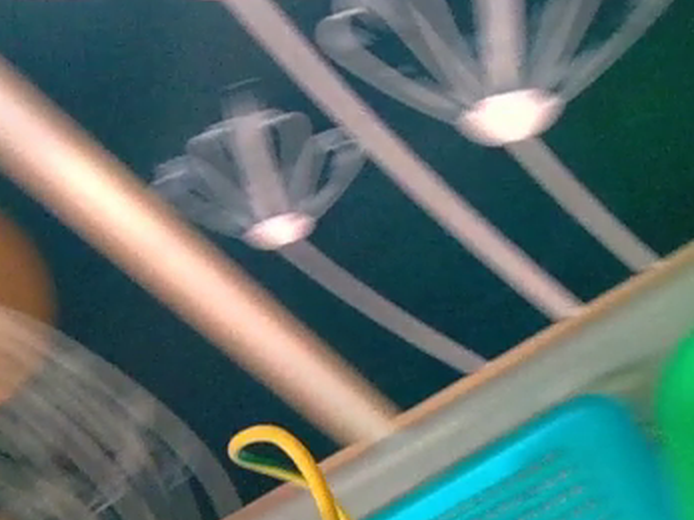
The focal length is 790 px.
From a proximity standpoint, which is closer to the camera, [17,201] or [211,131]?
[211,131]

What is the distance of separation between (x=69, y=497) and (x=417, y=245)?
370 mm

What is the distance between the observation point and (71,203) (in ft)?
1.568

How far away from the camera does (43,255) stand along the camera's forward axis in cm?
50.1

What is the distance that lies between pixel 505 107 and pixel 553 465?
0.684ft

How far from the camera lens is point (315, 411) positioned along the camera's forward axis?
561 millimetres

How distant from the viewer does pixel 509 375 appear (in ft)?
1.731

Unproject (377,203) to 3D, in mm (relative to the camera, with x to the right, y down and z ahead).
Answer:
(17, -33, 466)

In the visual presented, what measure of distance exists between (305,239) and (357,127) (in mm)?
80

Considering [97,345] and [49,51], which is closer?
[49,51]

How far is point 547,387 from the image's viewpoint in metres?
0.524

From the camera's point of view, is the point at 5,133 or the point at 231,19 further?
the point at 5,133

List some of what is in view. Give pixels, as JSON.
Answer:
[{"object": "yellow wire", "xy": [301, 475]}]

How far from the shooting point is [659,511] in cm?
37.9

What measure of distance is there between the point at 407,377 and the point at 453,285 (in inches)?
3.19

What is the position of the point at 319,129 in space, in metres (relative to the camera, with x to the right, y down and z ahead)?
(-0.016, -0.072, 0.443)

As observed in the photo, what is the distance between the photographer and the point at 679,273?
0.478 m

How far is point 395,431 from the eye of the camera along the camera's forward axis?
0.566m
